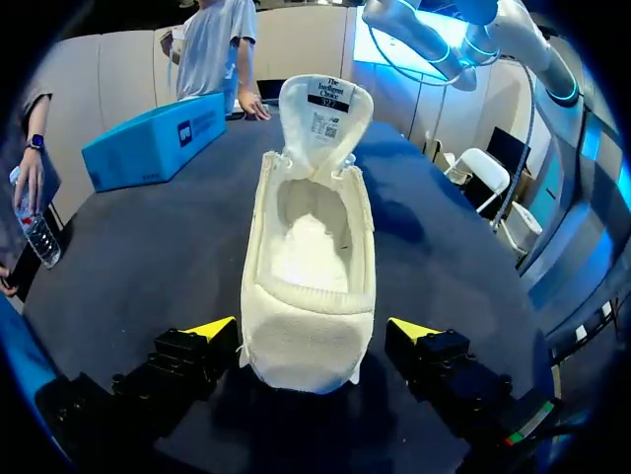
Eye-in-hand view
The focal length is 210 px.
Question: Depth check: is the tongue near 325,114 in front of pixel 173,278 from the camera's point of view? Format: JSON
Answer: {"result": true}

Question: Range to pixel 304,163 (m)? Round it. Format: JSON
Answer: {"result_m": 0.16}

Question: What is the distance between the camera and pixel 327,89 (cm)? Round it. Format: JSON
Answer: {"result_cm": 13}

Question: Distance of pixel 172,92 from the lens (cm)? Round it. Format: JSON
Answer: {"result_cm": 140}

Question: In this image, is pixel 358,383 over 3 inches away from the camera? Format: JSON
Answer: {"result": true}

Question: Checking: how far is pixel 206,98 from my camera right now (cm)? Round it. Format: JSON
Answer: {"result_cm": 41}

